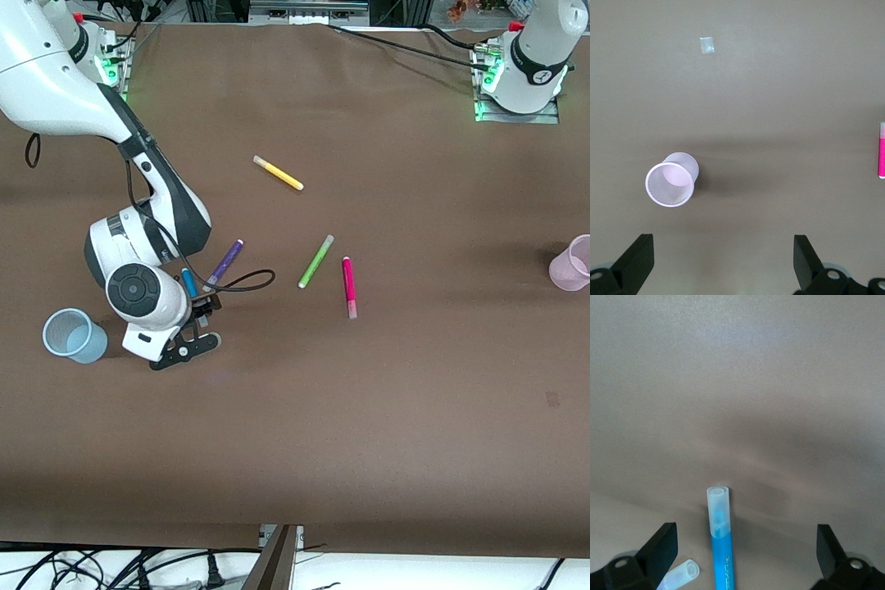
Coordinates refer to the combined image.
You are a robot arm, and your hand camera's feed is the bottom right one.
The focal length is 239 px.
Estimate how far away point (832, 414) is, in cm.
15.7
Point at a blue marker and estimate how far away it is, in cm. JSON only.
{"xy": [720, 541], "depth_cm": 17.7}
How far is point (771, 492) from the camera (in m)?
0.174
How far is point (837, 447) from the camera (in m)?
0.163
